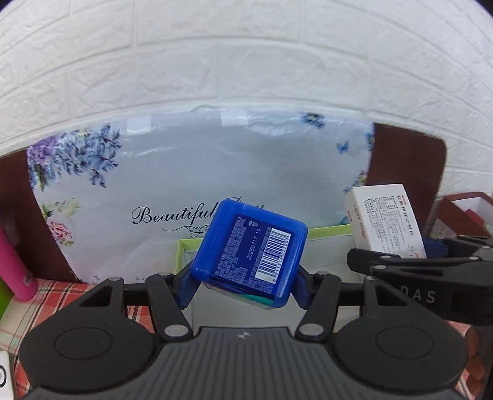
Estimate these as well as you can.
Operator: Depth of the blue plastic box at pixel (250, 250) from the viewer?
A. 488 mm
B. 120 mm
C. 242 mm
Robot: B.
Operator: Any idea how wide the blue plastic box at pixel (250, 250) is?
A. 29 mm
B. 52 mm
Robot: B.
